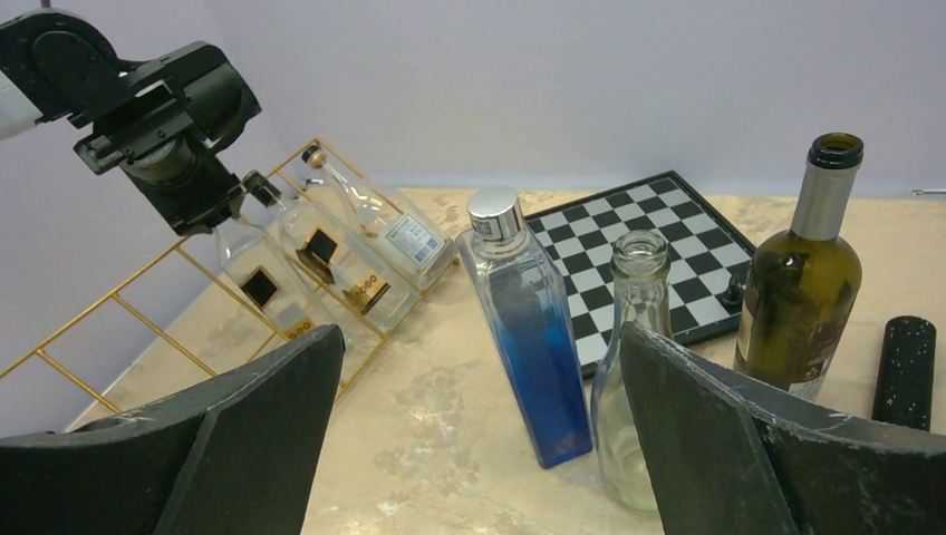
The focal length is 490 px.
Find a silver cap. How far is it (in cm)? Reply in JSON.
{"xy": [494, 208], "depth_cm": 30.4}
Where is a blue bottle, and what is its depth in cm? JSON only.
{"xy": [510, 268], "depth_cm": 31.6}
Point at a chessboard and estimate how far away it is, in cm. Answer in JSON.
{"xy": [658, 205], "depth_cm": 71.6}
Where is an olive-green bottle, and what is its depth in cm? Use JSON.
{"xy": [802, 281], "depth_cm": 34.7}
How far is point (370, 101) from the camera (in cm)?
90.0
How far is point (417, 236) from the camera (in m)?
0.667
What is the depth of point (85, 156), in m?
0.374
